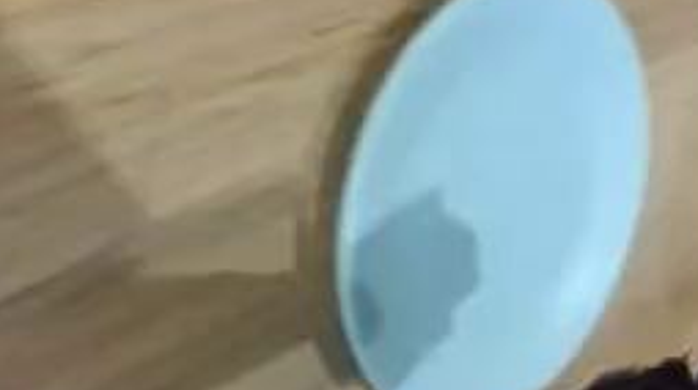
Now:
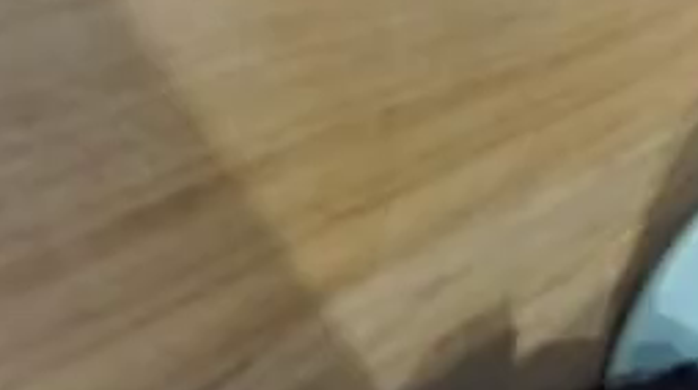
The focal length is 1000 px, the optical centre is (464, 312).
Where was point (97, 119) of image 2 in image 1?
out of view
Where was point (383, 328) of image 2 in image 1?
[41, 73]
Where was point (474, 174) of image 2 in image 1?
out of view
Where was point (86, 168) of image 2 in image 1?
out of view
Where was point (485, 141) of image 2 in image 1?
out of view
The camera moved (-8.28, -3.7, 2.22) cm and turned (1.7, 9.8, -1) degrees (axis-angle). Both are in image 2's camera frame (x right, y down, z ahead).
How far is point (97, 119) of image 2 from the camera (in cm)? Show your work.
Same point in image 1: out of view, so can't triangulate
Estimated depth: about 8.1 cm
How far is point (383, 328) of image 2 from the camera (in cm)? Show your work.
Same point in image 1: (41, 73)
Lens distortion: small
Corrected for the turn = (41, 73) rotated by (-1.7, -9.8, 1) degrees = (-170, 74)
Disparity in x = -170 - 383 = -553 px
Pixels from centre = -170 - 464 = -634 px
Depth = (focal length * move right - pixels from centre * move ahead) / disparity = (1000 * (-8.28) - (-634) * 2.22) / (-553) = (-8280 - (-1407.48)) / (-553) = -6872.52 / (-553) = 12.4 cm
